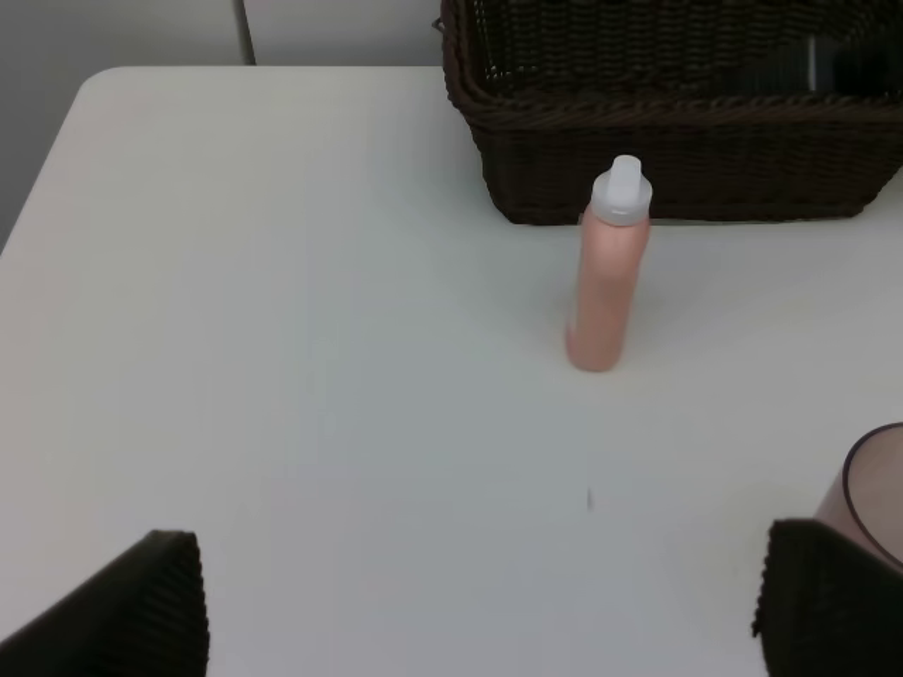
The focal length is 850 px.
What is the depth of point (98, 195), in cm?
56.0
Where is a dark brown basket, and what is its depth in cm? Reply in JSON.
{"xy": [562, 85], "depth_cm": 62.2}
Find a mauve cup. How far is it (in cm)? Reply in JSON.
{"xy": [864, 501], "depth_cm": 32.4}
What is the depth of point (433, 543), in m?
0.399
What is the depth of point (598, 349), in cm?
45.0
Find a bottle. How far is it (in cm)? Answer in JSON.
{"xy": [615, 217], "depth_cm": 39.2}
